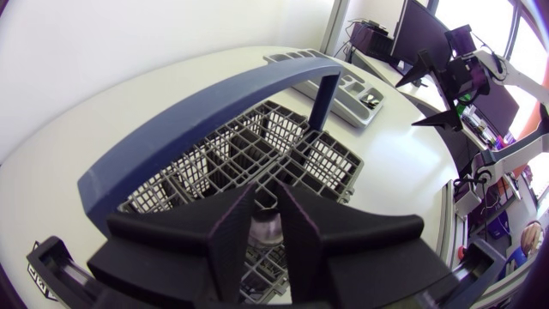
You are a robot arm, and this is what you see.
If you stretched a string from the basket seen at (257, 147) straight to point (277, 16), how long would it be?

86.3 centimeters

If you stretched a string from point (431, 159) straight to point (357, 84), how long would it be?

35.1 centimeters

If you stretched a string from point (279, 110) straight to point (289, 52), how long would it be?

46.2 centimeters

